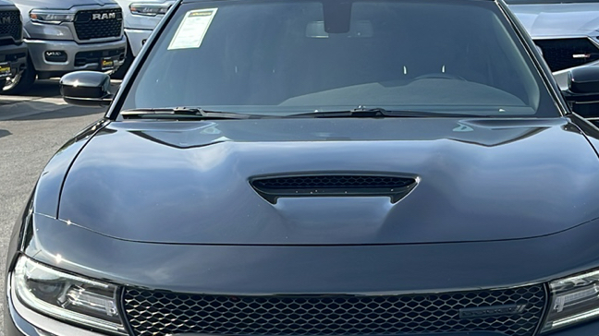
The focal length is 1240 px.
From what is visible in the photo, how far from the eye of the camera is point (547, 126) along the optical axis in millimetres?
4307

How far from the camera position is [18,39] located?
14913mm

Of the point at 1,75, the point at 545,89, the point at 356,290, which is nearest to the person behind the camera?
the point at 356,290

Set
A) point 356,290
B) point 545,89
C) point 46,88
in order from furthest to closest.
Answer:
point 46,88, point 545,89, point 356,290

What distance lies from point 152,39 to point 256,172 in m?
1.60

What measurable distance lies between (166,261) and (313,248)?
0.39m

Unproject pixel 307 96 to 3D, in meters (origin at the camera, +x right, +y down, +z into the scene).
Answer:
(0.03, -0.26, 4.60)

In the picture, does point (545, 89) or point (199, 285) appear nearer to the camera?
point (199, 285)

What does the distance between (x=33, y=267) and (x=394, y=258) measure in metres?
1.02

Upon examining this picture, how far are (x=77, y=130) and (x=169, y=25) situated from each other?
7817mm

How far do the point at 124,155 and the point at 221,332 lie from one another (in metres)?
0.99

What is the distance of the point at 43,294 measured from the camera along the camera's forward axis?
11.2ft

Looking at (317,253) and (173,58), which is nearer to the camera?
(317,253)

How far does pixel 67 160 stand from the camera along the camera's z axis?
4.03 meters

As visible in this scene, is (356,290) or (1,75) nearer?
(356,290)

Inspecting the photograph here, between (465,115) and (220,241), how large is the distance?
146cm

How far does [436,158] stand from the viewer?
3785 mm

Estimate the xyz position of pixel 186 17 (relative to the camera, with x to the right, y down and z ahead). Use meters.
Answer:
(-0.46, -0.62, 5.15)

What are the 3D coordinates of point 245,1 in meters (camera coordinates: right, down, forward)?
(-0.22, -0.68, 5.11)

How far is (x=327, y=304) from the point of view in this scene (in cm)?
315

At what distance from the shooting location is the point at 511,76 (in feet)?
15.7

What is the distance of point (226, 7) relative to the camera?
509 cm

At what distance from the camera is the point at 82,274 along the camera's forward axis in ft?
11.0
